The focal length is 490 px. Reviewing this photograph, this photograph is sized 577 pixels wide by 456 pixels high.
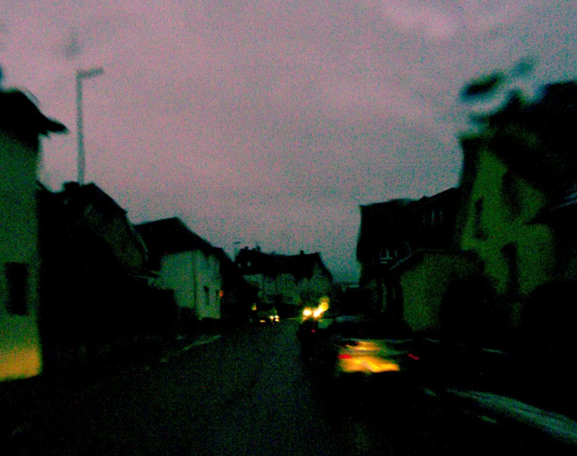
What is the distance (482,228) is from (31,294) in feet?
56.3

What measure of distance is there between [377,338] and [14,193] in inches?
312

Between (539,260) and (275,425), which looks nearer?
(275,425)

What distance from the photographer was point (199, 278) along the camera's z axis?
3375 centimetres

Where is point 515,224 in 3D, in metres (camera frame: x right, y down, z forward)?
(6.83, 0.03, 17.14)

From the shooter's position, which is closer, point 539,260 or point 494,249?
point 539,260

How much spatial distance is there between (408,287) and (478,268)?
13.5 ft

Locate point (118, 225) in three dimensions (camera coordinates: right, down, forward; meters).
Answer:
(-11.26, -0.28, 31.73)

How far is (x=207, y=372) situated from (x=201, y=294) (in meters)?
22.1

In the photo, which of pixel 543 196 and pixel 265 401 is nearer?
pixel 265 401

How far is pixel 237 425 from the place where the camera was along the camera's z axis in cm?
644

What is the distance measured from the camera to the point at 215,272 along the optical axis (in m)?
38.1

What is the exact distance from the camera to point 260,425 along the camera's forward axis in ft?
21.1

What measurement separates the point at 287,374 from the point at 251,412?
487cm

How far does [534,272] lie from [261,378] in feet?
28.5

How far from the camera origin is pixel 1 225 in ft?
30.4

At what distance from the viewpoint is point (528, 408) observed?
7.41 m

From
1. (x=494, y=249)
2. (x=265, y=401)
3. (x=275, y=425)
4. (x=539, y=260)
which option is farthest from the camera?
(x=494, y=249)

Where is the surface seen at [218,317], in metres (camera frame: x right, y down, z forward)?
(-5.58, 6.92, 38.33)

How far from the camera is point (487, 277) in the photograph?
1799 cm

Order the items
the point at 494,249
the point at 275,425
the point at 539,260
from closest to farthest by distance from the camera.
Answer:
1. the point at 275,425
2. the point at 539,260
3. the point at 494,249

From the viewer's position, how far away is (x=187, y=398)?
27.4ft

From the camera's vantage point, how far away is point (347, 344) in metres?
9.44
